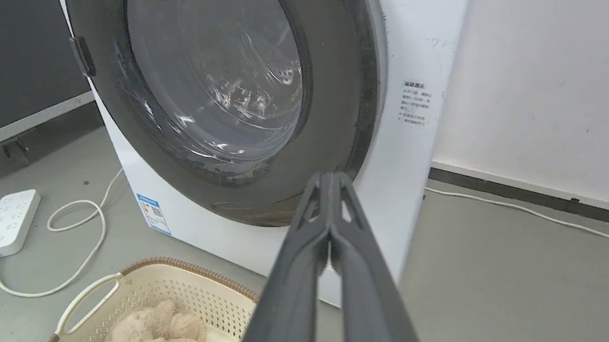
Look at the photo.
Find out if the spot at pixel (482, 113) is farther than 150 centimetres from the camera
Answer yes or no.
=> No.
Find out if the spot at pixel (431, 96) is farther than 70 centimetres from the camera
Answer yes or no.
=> No.
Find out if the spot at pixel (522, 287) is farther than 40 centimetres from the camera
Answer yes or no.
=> Yes.
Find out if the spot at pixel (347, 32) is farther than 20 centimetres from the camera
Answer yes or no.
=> Yes.
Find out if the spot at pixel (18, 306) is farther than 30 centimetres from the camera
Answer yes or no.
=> Yes.
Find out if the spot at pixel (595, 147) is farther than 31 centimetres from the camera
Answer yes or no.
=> Yes.
